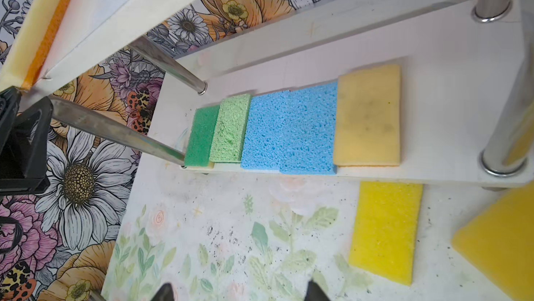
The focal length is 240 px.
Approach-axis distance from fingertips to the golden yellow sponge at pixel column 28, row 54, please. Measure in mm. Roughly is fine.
174 mm
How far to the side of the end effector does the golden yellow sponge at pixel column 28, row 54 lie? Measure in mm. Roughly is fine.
185 mm left
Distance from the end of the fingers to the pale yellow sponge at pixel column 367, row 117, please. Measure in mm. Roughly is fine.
263 mm
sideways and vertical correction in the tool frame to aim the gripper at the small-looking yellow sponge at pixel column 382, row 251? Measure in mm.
182 mm right and 148 mm down
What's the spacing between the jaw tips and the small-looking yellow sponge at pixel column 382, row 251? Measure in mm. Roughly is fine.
283 mm
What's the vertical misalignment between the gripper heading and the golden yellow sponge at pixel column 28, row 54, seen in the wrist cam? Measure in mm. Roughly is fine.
65 mm up
